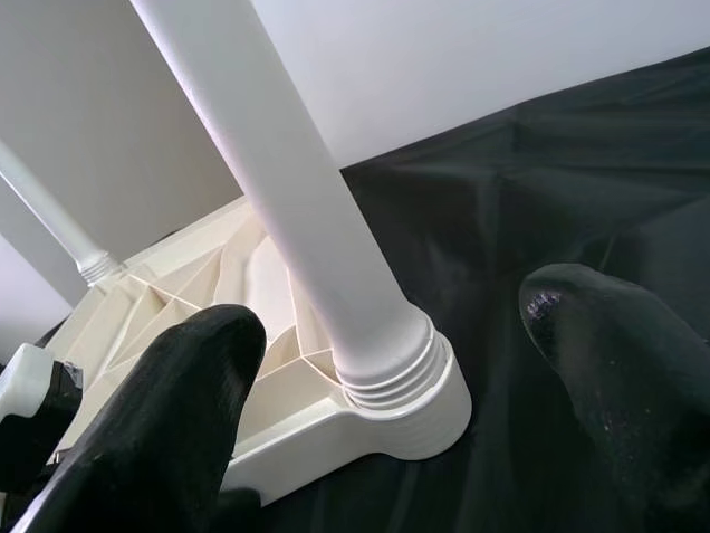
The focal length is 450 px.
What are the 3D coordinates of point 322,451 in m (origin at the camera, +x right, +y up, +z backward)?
(-0.017, -0.093, -0.229)

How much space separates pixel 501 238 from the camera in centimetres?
36.8

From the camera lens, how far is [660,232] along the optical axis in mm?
310

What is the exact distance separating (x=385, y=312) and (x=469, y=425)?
7.6 cm

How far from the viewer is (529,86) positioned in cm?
60.4

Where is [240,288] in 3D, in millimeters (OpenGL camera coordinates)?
(-108, -21, -430)

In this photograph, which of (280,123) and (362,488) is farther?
(362,488)

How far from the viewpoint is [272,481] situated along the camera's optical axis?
233 mm

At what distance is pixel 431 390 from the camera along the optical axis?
207 millimetres

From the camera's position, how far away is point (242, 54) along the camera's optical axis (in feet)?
0.499

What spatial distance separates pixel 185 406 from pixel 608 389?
65mm

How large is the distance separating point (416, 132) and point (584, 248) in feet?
1.421

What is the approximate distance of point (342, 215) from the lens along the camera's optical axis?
7.10 inches

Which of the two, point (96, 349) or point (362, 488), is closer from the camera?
point (362, 488)

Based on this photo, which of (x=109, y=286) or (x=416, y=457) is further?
(x=109, y=286)

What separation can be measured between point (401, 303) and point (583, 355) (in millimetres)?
131

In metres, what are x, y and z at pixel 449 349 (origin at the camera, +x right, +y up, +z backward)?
(0.046, -0.040, -0.222)

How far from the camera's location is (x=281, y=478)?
23.3 centimetres

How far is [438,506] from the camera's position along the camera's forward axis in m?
0.198

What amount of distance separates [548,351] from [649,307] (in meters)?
0.024

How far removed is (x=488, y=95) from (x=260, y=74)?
0.552 metres

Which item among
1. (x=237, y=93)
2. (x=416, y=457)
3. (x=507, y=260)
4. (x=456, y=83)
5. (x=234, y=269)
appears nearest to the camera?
(x=237, y=93)

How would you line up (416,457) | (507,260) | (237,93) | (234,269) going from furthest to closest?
(234,269) → (507,260) → (416,457) → (237,93)
